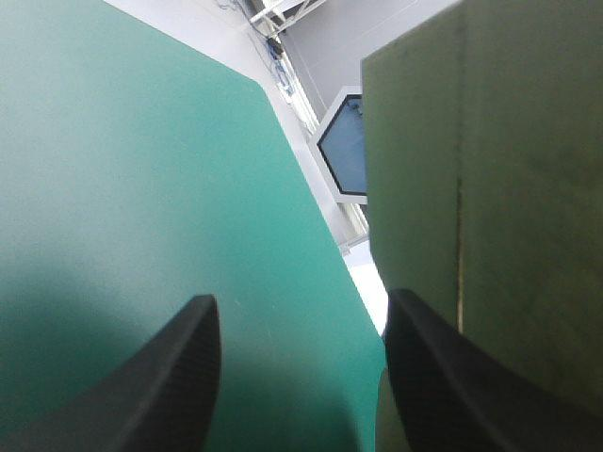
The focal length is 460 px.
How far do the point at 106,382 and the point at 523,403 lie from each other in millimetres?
66

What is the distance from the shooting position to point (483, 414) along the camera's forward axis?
6.5cm

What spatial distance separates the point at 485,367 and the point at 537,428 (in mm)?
19

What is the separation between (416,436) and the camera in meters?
0.097

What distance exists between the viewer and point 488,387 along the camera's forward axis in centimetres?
7.3

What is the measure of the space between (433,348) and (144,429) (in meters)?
0.051

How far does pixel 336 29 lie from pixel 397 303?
1.247m

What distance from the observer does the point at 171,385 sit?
8.2 centimetres

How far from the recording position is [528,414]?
2.55 inches

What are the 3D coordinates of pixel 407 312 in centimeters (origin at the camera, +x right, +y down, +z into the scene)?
(2.4, 2.4, 10.1)

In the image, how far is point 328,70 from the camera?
4.201 feet

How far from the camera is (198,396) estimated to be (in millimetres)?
99

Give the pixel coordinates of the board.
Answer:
(528,141)

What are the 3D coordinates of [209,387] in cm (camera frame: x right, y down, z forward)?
(-2.0, 4.2, 10.7)

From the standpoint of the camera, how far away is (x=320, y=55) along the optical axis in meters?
1.275
